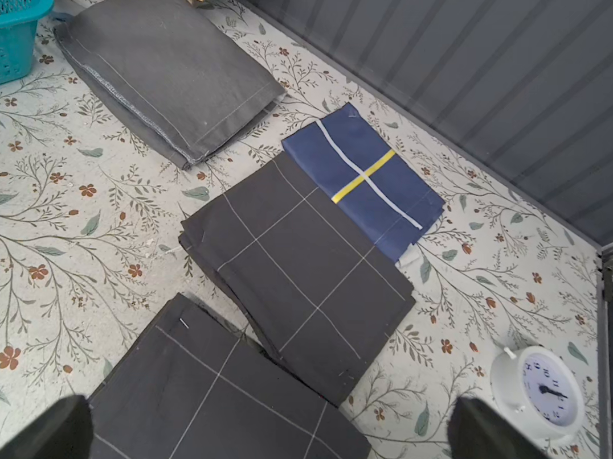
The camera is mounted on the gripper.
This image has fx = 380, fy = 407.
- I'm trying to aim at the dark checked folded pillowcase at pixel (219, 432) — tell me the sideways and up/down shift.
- 5.1 cm left, 22.8 cm down
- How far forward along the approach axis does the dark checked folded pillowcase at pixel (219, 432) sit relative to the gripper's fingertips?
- 15.0 cm
